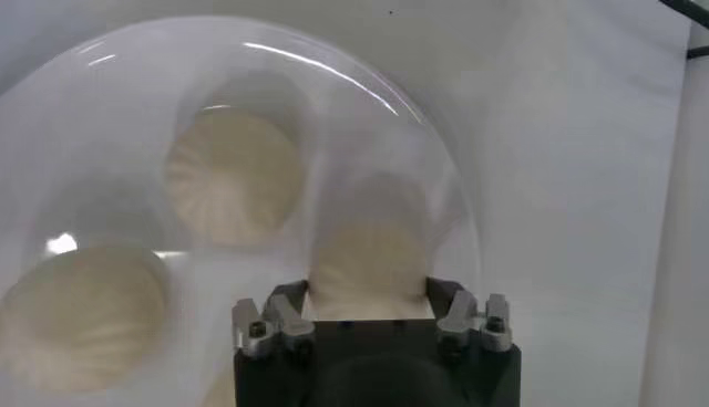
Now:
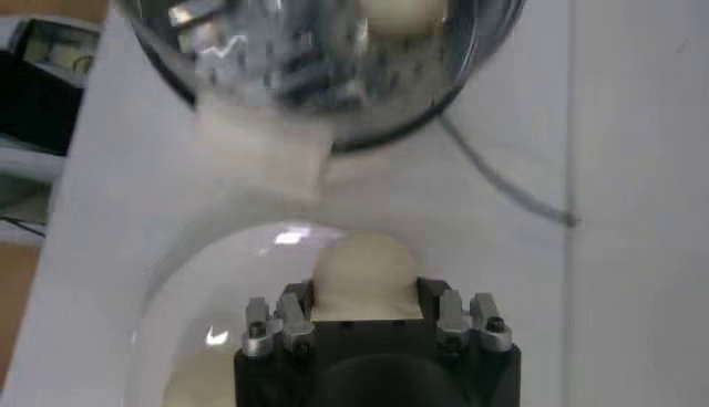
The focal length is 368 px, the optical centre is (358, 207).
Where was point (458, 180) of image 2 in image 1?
out of view
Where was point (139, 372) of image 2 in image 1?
out of view
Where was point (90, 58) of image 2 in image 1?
out of view
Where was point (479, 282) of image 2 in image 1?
[563, 116]
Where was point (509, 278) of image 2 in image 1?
[610, 110]
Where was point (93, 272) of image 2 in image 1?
out of view
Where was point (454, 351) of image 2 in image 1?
on the gripper
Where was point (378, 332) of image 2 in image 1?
on the gripper
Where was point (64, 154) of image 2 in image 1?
out of view
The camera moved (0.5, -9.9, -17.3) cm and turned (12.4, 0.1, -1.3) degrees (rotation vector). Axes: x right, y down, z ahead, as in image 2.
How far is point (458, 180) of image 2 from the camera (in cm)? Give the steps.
In image 1: out of view, so can't triangulate
Estimated depth ≈ 48.1 cm
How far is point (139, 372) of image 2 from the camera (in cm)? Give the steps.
In image 1: out of view, so can't triangulate
Estimated depth ≈ 36.9 cm
